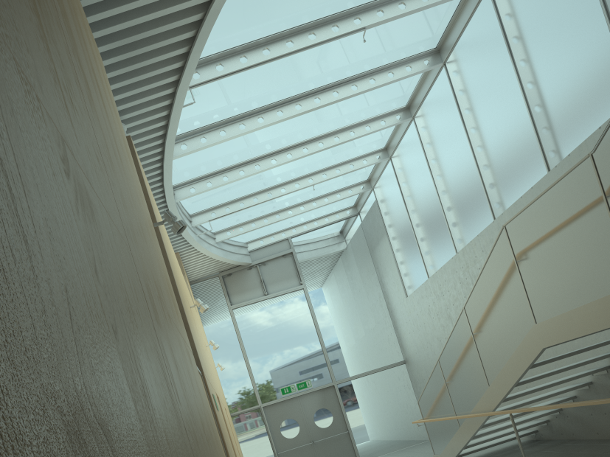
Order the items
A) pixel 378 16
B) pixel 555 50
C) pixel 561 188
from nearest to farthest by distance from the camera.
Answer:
pixel 561 188
pixel 555 50
pixel 378 16

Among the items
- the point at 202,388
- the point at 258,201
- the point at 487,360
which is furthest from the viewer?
the point at 258,201

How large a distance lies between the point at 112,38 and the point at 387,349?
11.4m

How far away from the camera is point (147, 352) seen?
1.43 meters

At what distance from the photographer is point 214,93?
910cm

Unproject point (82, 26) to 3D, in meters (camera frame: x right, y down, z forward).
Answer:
(-1.07, -0.93, 3.37)

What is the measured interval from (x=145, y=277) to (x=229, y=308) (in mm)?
14015

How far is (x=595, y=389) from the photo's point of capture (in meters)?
7.98

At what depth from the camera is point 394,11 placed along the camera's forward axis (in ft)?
28.9

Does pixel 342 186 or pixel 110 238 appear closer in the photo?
pixel 110 238

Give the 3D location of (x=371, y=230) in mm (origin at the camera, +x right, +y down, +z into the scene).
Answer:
(1651, 77, 16275)

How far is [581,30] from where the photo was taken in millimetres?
7402

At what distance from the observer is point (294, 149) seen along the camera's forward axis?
1187 centimetres

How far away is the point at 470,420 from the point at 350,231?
9.24m

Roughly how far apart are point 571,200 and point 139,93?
4.66 meters

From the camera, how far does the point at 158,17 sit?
252 inches

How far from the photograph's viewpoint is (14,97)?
0.90 metres

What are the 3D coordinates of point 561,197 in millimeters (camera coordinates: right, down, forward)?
(2060, -227, 5355)

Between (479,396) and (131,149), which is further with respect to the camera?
(479,396)

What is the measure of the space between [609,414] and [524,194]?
123 inches

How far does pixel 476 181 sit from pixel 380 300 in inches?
262

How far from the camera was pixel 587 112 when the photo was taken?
7479 millimetres

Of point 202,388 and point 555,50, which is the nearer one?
point 202,388
